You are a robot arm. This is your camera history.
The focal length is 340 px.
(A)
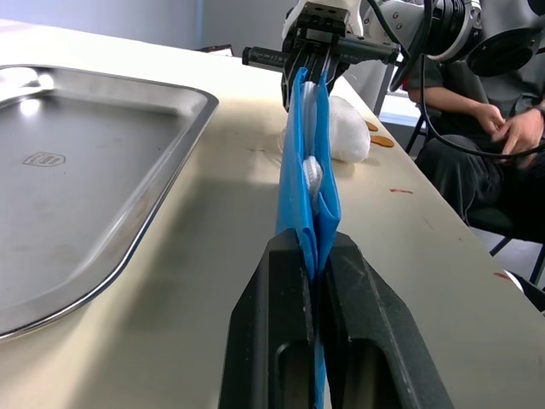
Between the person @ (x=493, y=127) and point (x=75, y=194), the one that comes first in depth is point (x=75, y=194).
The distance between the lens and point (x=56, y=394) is 108 mm.
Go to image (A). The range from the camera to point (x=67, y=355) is 120 mm.
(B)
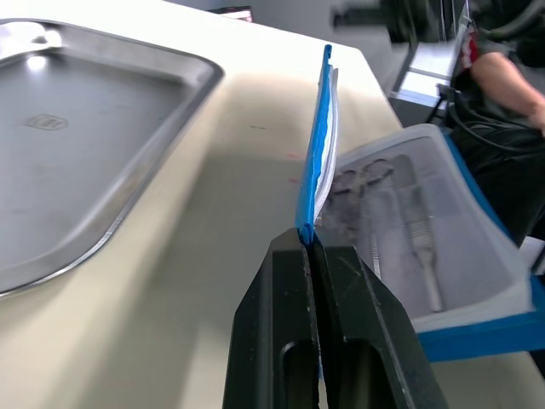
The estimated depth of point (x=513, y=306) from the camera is 110 mm.
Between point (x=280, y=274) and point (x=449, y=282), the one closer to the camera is point (x=280, y=274).
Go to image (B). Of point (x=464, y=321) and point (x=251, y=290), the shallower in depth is point (x=251, y=290).
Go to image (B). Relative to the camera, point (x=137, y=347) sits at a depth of 127 mm.
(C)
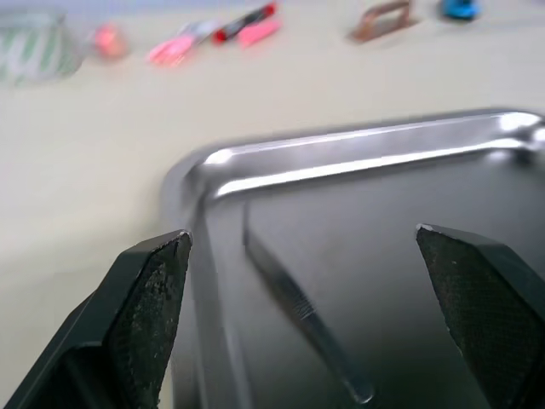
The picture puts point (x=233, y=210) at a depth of 216 mm.
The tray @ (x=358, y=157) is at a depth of 252 mm.
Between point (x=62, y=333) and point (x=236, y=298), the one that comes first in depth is point (x=62, y=333).
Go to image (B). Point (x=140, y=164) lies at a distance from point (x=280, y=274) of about 173 mm.
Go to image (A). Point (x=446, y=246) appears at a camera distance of 211 mm.
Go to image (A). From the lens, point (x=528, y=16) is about 290 mm away.
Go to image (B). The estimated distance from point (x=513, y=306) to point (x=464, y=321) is 16 mm.
